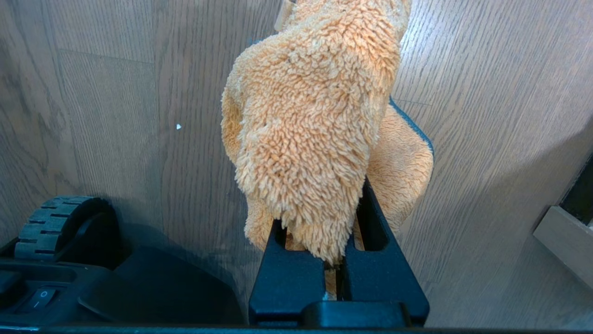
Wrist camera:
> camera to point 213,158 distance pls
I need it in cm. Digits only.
45.6
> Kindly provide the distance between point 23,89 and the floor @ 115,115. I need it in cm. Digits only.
12.8
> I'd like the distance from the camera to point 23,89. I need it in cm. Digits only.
42.0
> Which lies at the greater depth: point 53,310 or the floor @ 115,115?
floor @ 115,115
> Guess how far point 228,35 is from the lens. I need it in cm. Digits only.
38.3
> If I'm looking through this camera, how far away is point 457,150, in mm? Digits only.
428
